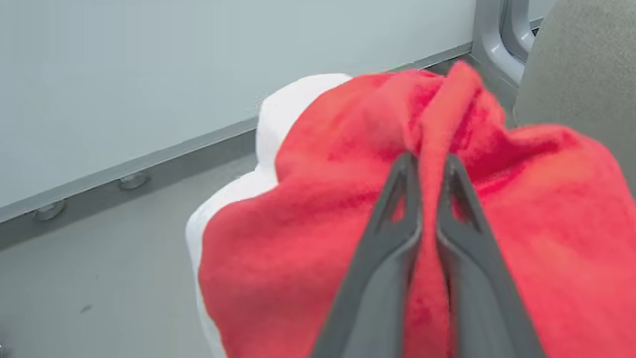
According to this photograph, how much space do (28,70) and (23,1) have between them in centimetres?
7.0

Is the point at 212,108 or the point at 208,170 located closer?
the point at 212,108

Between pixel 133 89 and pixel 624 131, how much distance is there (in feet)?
1.659

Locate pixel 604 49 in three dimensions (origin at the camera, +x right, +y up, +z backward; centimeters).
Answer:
(25.0, 11.3, -33.7)

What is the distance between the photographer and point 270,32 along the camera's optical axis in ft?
1.773

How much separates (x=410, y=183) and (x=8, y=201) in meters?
0.590

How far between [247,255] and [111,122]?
48.6cm

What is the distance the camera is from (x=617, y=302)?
0.082 m

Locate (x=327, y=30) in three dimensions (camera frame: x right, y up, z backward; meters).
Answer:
(0.012, 0.193, -0.569)

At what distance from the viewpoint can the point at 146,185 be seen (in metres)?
0.669

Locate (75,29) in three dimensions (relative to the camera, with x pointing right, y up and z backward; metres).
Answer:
(-0.229, 0.144, -0.459)

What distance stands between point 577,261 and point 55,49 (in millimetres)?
507

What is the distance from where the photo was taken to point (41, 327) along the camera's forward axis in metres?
0.548

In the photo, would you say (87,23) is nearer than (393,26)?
Yes

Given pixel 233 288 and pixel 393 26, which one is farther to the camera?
pixel 393 26

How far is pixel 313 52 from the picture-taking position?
0.583 m

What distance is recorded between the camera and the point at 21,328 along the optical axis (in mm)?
550

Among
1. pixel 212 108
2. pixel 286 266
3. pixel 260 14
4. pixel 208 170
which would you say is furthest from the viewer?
pixel 208 170

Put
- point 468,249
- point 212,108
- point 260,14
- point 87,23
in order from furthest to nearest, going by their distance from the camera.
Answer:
point 212,108
point 260,14
point 87,23
point 468,249

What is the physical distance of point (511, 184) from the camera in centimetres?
9.8

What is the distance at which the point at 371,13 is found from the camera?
576 millimetres

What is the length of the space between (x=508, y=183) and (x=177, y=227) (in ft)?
1.831

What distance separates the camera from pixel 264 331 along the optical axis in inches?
4.35
